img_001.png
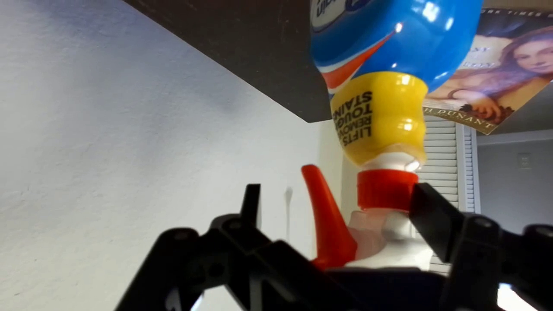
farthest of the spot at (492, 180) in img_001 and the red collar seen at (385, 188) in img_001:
The spot at (492, 180) in img_001
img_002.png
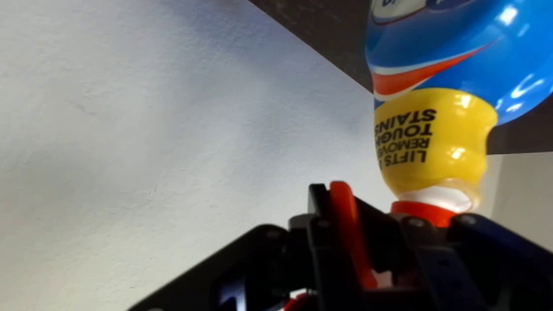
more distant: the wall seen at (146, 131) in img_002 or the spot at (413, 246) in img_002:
The wall seen at (146, 131) in img_002
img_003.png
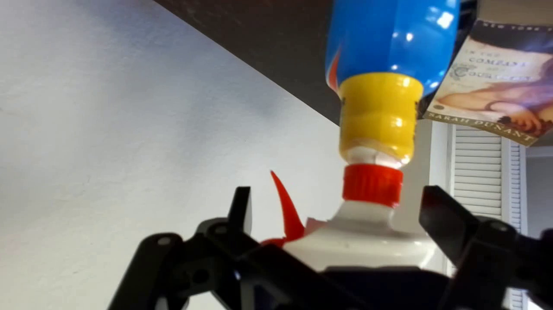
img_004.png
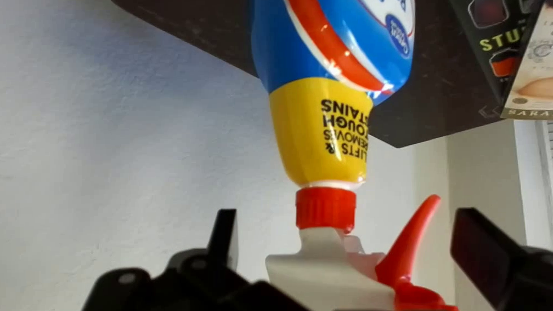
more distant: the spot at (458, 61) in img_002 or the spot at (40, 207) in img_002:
The spot at (40, 207) in img_002
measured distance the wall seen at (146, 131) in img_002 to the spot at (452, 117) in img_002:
19.4 inches
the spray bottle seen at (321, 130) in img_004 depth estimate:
8.1 inches
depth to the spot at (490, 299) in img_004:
5.3 inches
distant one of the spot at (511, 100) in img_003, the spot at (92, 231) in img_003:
The spot at (92, 231) in img_003
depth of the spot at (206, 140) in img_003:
28.4 inches
